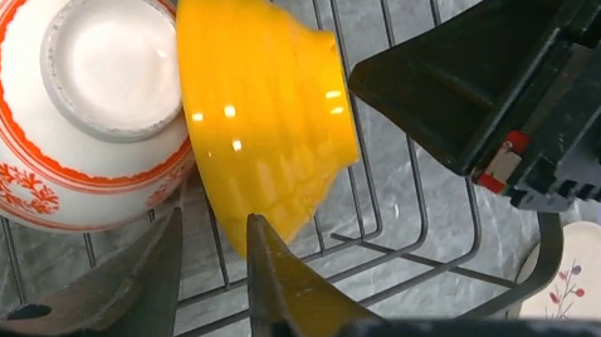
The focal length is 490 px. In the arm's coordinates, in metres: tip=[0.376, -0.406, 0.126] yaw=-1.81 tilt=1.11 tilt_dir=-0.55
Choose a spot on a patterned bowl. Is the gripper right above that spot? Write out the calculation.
Patterned bowl: pixel (54, 74)
Where the gripper would land: (109, 226)
Offset right in the picture ≈ -0.046 m
Offset up in the picture ≈ 0.044 m
Picture right, in the arm's axes = (cos(yaw), sin(yaw)) = (cos(-1.81), sin(-1.81)) = (-0.237, -0.972)
Picture up, in the arm's axes = (-sin(yaw), cos(yaw)) = (0.972, -0.237)
Move = offset right * picture right + offset up * picture up = -0.046 * (-0.237, -0.972) + 0.044 * (0.972, -0.237) = (0.054, 0.034) m
Target = tip + move = (0.376, -0.406) + (0.054, 0.034) = (0.430, -0.372) m
Length of the move = sqrt(0.054^2 + 0.034^2) = 0.064 m
Lined up (within 0.02 m)? 0.064 >= 0.02, so no
